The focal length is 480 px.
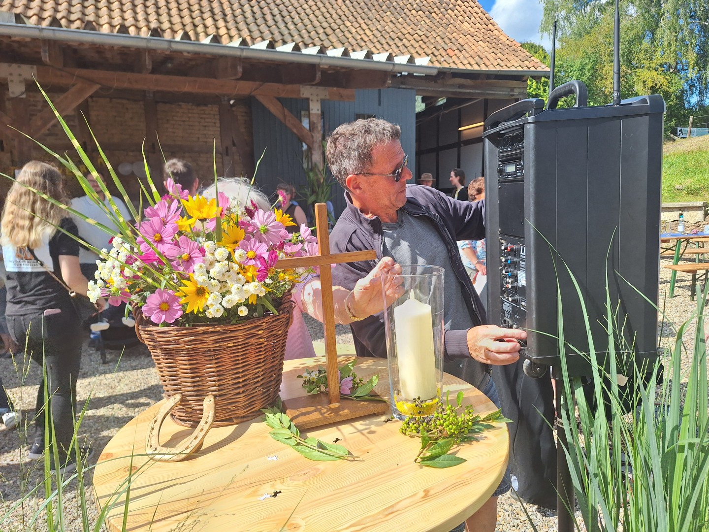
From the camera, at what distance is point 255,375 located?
3.62 ft

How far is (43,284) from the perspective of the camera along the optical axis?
2.41 metres

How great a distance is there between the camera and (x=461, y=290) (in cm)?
170

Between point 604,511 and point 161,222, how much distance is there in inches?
35.4

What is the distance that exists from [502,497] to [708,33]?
1116 inches

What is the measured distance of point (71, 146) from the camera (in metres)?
7.01

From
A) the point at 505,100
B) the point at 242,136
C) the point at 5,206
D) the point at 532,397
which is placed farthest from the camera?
the point at 505,100

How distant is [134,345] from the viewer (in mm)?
4566

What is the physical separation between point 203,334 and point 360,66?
4.94 m

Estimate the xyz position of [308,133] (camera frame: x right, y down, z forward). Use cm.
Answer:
(-59, -169, 615)

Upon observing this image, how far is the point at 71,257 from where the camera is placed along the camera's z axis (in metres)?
2.41

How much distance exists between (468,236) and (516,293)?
81 cm

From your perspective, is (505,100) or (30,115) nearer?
(30,115)

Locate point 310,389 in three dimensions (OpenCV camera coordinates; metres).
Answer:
(-0.11, 0.32, 1.25)

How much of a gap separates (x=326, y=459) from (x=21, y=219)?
2190 millimetres

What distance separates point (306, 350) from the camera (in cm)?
189

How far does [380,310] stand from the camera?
133cm

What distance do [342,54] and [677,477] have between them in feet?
17.5

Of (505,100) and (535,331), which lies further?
(505,100)

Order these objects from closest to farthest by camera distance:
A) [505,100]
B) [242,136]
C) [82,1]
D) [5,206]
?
[5,206] < [82,1] < [242,136] < [505,100]

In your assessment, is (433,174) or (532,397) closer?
(532,397)

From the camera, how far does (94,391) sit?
3645mm

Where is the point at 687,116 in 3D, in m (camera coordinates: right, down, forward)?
(18.80, -8.45, 27.20)
